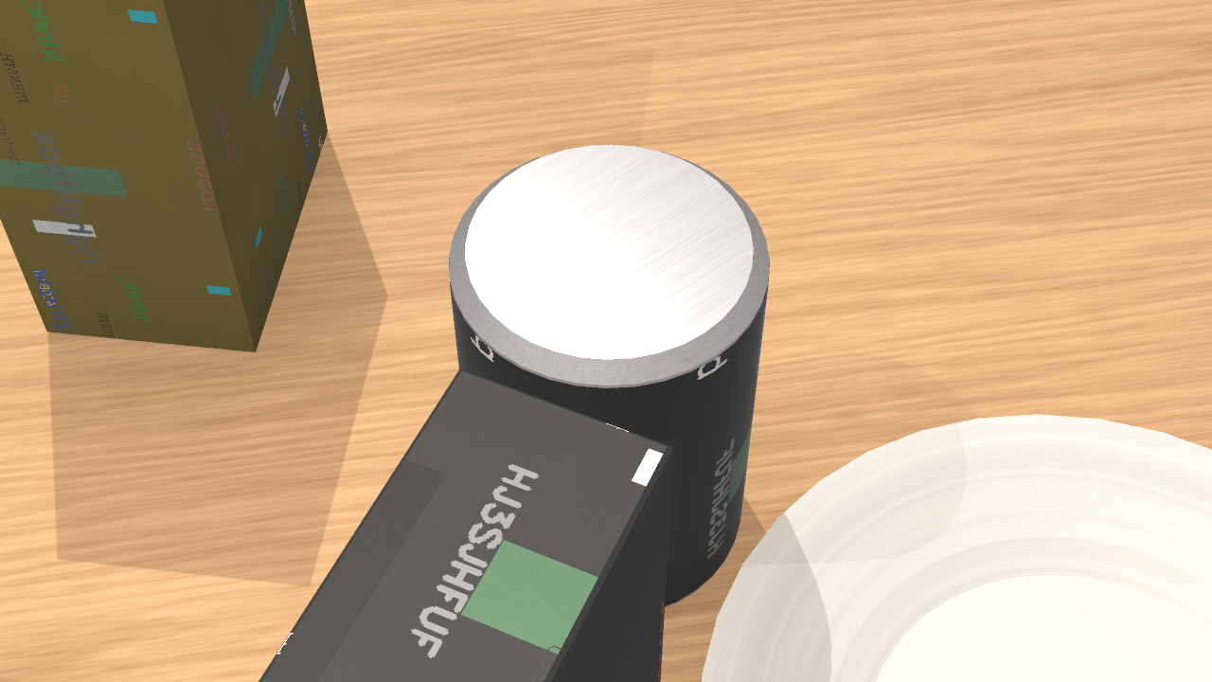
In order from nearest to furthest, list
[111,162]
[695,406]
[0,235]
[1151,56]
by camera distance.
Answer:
[695,406] → [111,162] → [0,235] → [1151,56]

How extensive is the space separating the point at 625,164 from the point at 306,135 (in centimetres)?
17.1

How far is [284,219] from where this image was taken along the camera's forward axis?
0.52m

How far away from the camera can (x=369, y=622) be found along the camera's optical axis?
23.0 centimetres

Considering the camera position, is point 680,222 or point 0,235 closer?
point 680,222

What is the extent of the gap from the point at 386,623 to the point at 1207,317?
0.36 m

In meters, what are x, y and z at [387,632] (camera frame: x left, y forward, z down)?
(0.030, 0.229, 0.040)

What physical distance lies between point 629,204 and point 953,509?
0.13 m

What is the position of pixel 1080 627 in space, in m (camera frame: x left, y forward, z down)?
(-0.125, 0.438, 0.076)

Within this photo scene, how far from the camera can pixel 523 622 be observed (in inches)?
9.05

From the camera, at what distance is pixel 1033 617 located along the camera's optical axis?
1.442 feet

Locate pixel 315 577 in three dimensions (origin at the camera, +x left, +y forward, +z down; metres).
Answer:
(0.079, 0.452, 0.064)

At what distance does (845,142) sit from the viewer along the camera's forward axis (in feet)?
1.83

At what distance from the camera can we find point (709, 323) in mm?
365

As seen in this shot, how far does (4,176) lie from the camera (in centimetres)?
45.1

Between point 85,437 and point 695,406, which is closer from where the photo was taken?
point 695,406

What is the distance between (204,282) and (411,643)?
270mm

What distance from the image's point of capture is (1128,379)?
0.49 m

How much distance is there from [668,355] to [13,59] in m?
0.19

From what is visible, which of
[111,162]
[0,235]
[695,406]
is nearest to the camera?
[695,406]

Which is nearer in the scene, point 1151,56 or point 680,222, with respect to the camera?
point 680,222

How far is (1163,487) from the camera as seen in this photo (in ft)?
1.48
